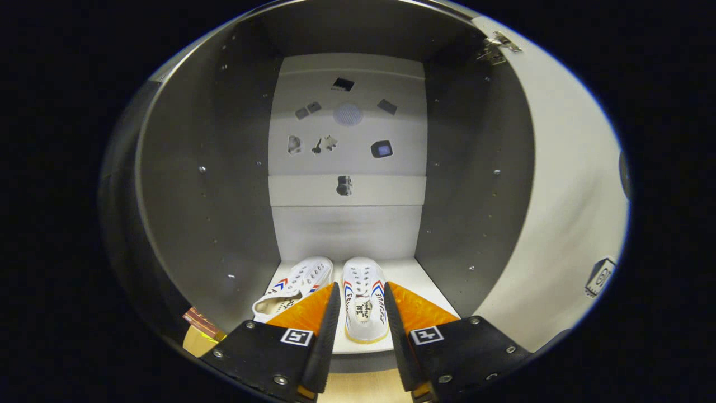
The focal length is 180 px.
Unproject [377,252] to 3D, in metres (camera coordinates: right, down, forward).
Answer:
(0.037, 0.124, 0.446)

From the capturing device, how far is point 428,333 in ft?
0.20

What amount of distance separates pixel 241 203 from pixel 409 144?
0.37 meters

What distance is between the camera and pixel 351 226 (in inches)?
16.42

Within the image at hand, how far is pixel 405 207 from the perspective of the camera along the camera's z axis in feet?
1.38

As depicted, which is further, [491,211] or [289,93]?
[289,93]

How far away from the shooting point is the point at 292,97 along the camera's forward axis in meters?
0.32

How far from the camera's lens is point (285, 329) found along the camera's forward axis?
0.220 ft

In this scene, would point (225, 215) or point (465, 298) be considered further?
point (465, 298)

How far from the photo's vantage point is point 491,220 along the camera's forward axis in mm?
210

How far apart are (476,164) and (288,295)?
37.0 cm

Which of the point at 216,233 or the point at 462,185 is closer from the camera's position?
the point at 216,233

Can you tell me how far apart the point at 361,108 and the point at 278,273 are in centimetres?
46.4

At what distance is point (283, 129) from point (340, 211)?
0.813ft

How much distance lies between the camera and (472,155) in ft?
0.79

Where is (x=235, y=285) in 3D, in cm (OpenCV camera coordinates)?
(-18.8, 12.9, 19.9)

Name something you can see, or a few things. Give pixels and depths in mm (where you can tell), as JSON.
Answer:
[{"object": "white shelf floor", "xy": [425, 280], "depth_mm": 360}, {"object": "cabinet door", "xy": [565, 212]}, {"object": "white back panel", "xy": [347, 168], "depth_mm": 382}, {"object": "metal hinge", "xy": [495, 47]}, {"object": "shoe cabinet", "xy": [212, 196], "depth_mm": 175}]

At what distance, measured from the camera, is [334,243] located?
16.70 inches
